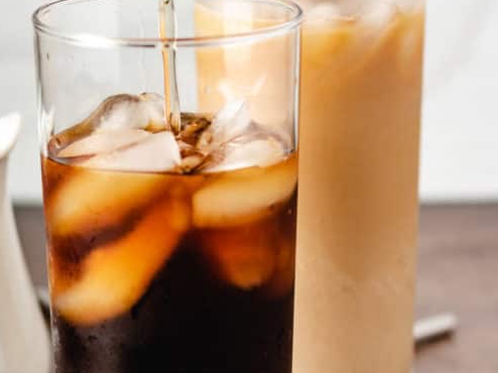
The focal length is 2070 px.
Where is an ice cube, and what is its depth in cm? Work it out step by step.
Pixel: (125, 264)
Edge pixels: (69, 321), (189, 202)
Apparent size = √((189 − 69)² + (321 − 202)²) = 169 px
Physical size ≈ 4.3 cm
Distance = focal length × physical size ÷ apparent size = 2070 × 4.3 ÷ 169 = 52.7 cm
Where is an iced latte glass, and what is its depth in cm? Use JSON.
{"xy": [170, 282], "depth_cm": 52.5}
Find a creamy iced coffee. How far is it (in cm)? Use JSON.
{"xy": [345, 175], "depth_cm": 60.3}
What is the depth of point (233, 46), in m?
0.53
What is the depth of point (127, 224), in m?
0.53
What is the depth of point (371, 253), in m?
0.61
